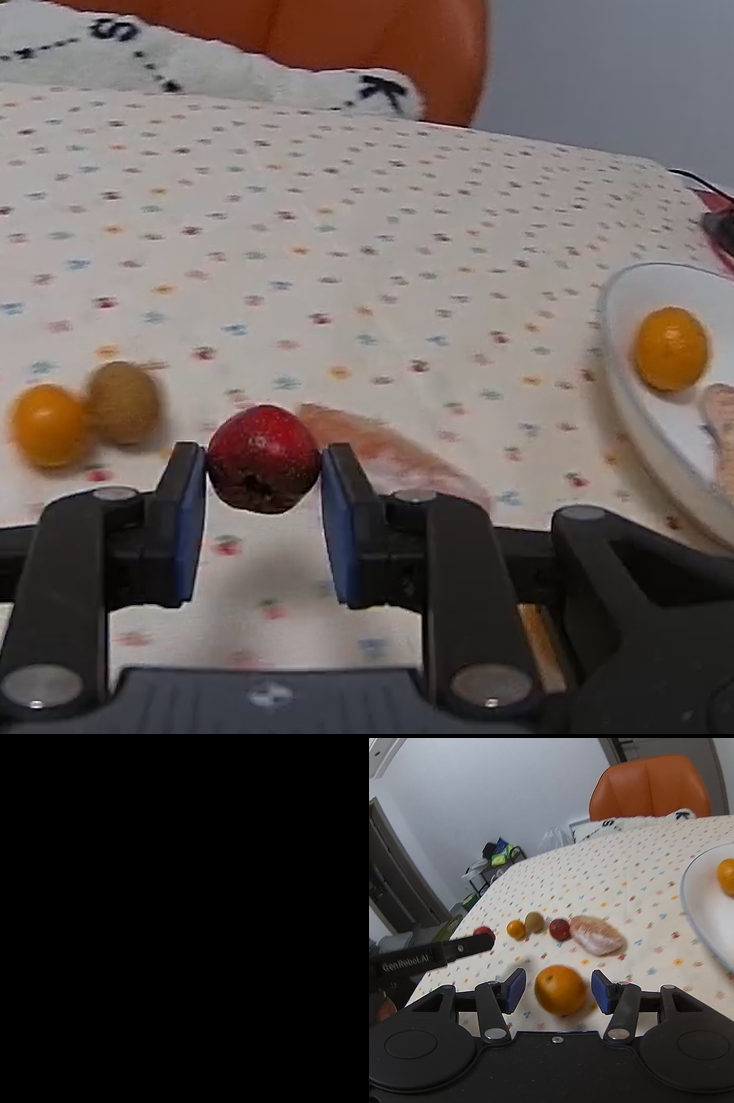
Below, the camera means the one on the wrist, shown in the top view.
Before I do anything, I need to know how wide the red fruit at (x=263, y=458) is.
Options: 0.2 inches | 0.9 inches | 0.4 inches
0.9 inches
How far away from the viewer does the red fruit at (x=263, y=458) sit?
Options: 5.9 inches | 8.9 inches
5.9 inches
